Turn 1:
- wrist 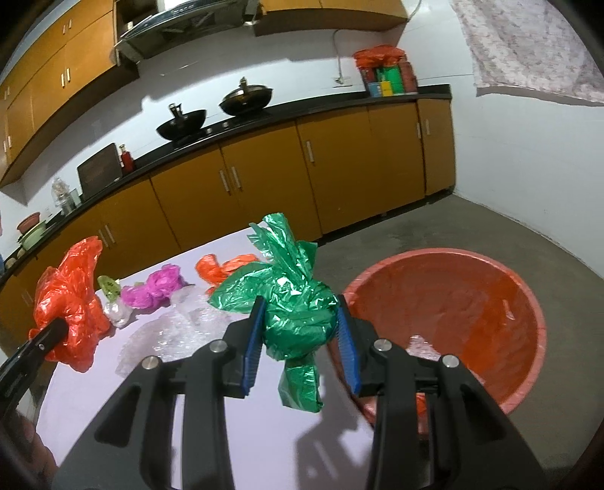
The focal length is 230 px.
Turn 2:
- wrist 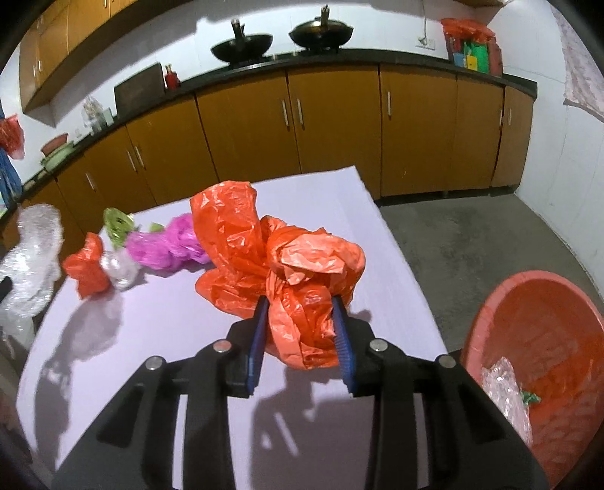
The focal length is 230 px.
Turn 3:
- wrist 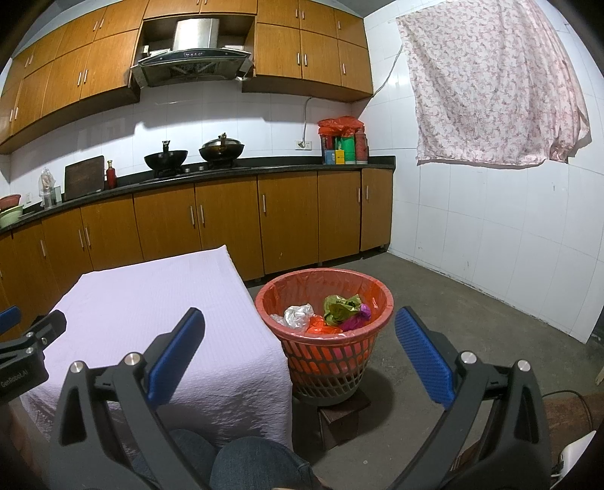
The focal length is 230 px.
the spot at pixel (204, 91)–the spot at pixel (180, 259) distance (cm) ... 157.1
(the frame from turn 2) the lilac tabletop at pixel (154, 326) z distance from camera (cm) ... 19.7
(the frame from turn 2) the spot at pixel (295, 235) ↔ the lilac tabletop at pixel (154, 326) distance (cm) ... 19.2
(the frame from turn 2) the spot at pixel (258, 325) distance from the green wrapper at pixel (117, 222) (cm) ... 38.6
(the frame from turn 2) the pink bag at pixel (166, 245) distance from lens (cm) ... 23.6
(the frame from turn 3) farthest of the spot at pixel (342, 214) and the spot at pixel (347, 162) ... spot at pixel (347, 162)
